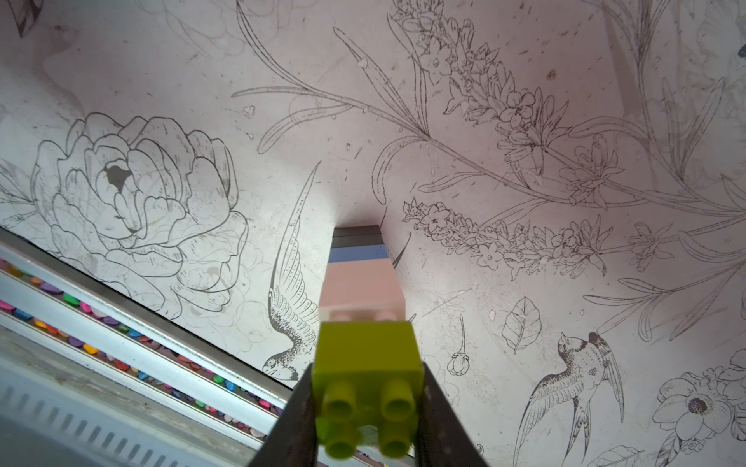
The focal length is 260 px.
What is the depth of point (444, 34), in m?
0.16
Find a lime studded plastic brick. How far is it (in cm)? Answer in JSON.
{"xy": [366, 373], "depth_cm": 6.9}
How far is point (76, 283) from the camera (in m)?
0.18
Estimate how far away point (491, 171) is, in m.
0.18
